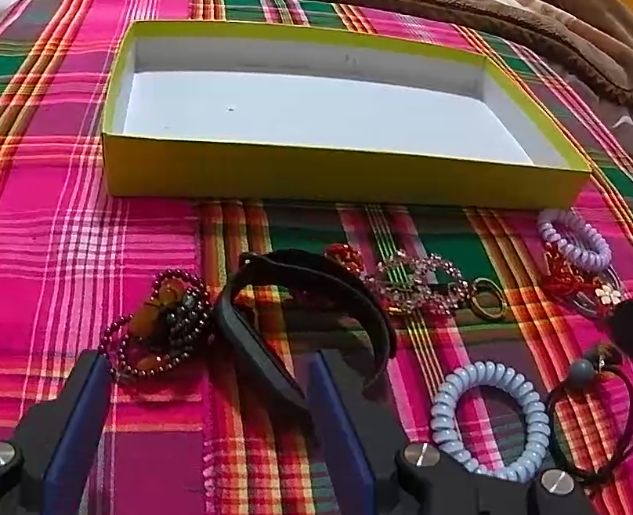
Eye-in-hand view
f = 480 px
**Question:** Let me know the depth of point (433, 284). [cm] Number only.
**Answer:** 21.2

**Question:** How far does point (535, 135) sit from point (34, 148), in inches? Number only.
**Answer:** 12.7

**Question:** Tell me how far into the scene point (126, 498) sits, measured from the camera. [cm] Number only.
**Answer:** 12.5

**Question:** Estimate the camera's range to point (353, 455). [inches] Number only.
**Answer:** 3.3

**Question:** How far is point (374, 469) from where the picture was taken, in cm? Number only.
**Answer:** 8.0

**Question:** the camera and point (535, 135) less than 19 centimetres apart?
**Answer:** No

